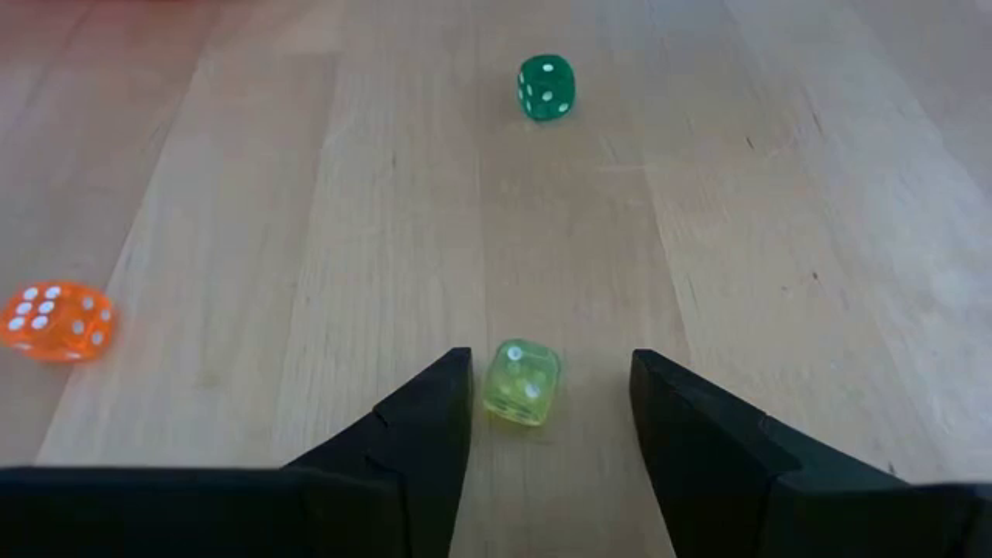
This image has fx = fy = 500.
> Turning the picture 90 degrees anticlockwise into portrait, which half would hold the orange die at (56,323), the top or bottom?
bottom
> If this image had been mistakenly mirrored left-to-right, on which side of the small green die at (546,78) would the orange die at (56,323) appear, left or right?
right
